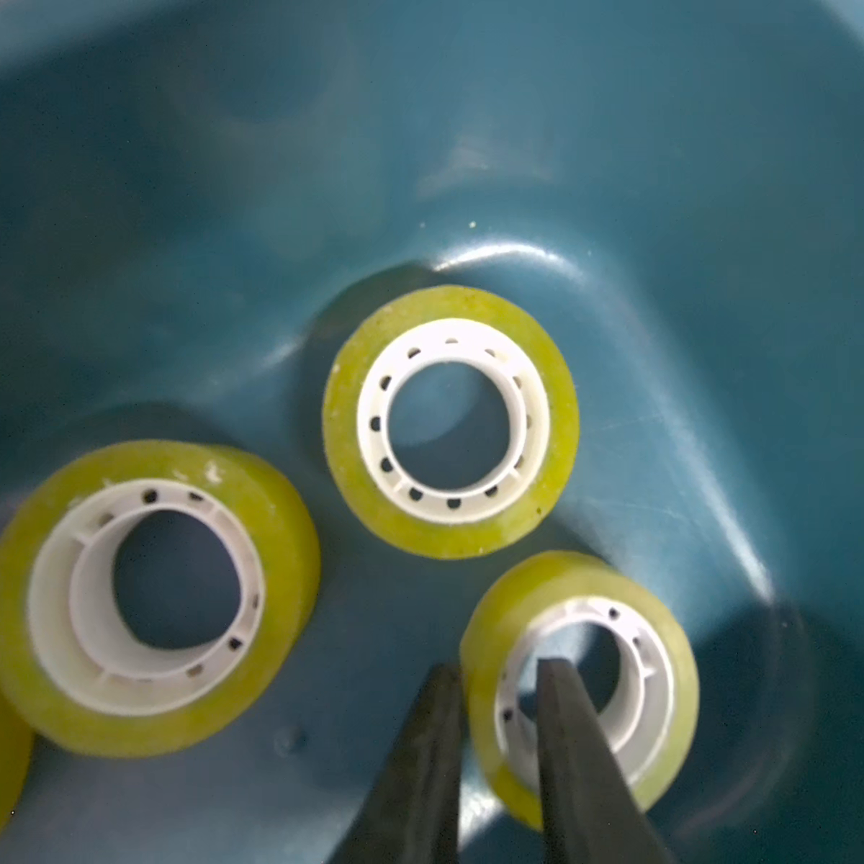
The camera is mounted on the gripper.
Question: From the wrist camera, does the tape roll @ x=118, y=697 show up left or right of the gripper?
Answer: left

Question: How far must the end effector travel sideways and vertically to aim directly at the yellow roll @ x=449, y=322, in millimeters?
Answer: left by 8; up by 62

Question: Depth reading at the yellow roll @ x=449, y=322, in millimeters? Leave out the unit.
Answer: 92

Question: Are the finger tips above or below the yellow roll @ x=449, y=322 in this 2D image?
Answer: below

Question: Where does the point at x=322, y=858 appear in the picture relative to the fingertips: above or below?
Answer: below

